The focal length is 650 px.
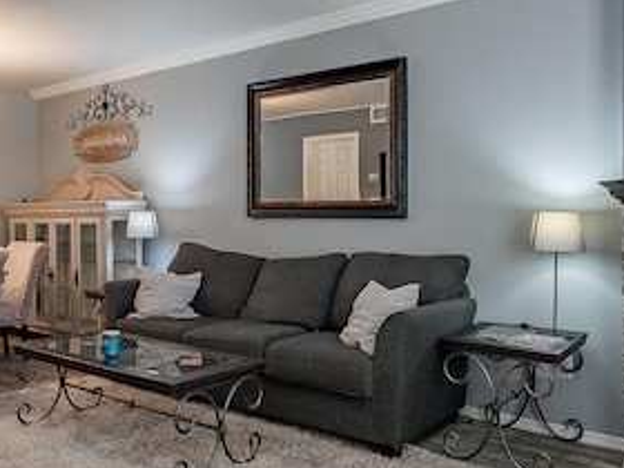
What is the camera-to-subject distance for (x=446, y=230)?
402cm

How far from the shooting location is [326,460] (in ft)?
10.2

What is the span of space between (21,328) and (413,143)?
355cm

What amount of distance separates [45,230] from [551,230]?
167 inches

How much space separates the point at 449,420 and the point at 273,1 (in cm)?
269

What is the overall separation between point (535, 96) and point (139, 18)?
2516 millimetres

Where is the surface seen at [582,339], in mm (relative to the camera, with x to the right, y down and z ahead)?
(1242, 497, 3303)

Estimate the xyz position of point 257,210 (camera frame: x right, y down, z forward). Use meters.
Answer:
(-0.43, -0.18, 4.82)

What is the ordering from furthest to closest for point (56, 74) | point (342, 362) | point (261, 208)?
point (56, 74) > point (261, 208) > point (342, 362)

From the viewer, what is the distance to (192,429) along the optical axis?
3452 millimetres

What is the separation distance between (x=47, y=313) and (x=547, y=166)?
414cm

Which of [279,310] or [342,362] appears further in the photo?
[279,310]

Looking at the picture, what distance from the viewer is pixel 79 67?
5521mm

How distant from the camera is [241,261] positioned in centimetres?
461

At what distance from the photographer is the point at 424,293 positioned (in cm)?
371

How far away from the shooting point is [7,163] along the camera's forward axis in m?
6.21

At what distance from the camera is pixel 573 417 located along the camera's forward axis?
3612mm

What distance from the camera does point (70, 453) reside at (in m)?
3.02

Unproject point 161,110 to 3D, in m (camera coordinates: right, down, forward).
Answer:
(-1.32, -1.07, 5.42)

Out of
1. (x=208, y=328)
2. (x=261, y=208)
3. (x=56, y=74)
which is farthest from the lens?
(x=56, y=74)

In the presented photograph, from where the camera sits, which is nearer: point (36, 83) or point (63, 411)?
point (63, 411)

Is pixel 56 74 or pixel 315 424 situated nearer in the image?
pixel 315 424

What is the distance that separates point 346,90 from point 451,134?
79 centimetres
